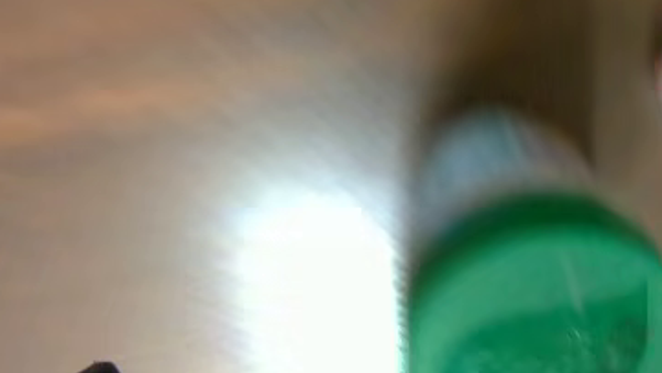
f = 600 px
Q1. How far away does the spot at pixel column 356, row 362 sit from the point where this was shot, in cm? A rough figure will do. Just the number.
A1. 23

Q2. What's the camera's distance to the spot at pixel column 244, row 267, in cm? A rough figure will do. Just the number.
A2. 22

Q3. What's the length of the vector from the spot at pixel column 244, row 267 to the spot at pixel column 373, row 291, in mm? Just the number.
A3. 48

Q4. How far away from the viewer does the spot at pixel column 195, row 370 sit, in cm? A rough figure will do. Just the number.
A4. 24

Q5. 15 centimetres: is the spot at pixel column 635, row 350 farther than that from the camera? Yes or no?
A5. no

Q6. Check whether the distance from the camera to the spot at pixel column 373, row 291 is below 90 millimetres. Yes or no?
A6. no

